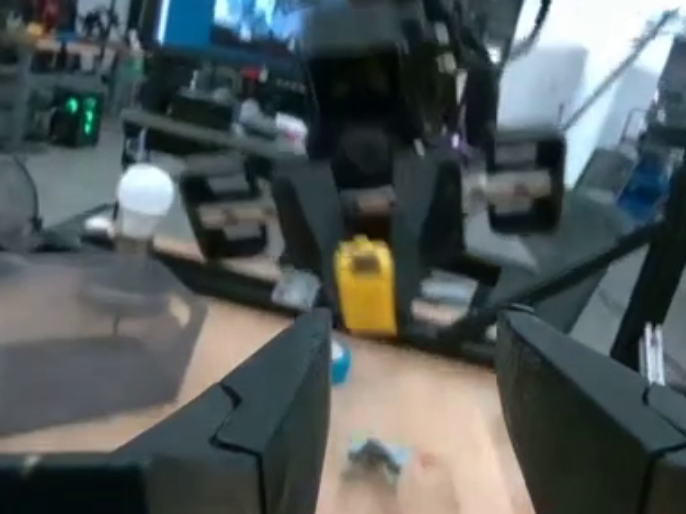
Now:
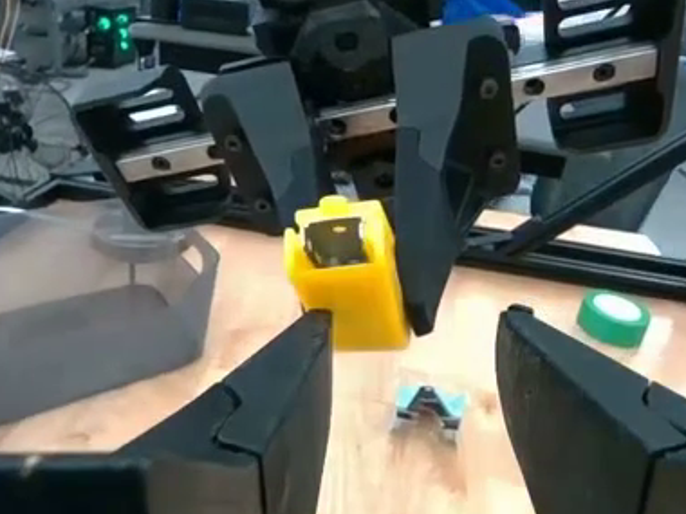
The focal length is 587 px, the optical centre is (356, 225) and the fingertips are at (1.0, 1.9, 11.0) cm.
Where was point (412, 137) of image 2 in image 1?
[402, 216]
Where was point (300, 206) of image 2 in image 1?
[339, 241]
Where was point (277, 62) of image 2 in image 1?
[320, 160]
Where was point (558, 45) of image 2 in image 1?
[493, 169]
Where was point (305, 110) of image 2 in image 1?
[338, 193]
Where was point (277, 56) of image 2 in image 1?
[318, 157]
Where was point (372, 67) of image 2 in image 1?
[379, 171]
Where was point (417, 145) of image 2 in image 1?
[405, 221]
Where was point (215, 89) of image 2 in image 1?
[282, 172]
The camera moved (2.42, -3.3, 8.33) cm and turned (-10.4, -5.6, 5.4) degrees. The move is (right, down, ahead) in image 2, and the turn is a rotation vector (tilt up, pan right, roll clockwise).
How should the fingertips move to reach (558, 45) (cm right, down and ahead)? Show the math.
Match in image 1: (493, 169)
Lens distortion: small, but the parallax is too slight for a reliable depth
Depth ~ 17.6 cm
Right of the camera = (x - centre x) * depth / focal length = (558 - 356) * 17.6 / 587 = 6.1 cm
Down from the camera = (y - centre y) * depth / focal length = (45 - 225) * 17.6 / 587 = -5.4 cm
From the fingertips = (right, down, depth) - fingertips = (6.1, -5.4, 17.6) - (1.0, 1.9, 11.0) = (5.1, -7.3, 6.6) cm
Between the fingers? no
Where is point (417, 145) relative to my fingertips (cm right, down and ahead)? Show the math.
Match in image 1: (405, 221)
Lens distortion: small
With the camera's turn undone = (405, 221) rotated by (10.4, 5.6, -5.4) degrees = (459, 105)
Shift in x = 459 - 417 = 42 px
Pixels from centre = 459 - 356 = 103 px
Depth = (focal length * move right - pixels from centre * move ahead) / shift = (587 * 2.42 - 103 * 8.33) / 42 = (1420.54 - 857.99) / 42 = 562.55 / 42 = 13.4 cm
Right of the camera = (x - centre x) * depth / focal length = (417 - 356) * 13.4 / 587 = 1.4 cm
Down from the camera = (y - centre y) * depth / focal length = (145 - 225) * 13.4 / 587 = -1.8 cm
From the fingertips = (right, down, depth) - fingertips = (1.4, -1.8, 13.4) - (1.0, 1.9, 11.0) = (0.4, -3.7, 2.4) cm
Between the fingers? no
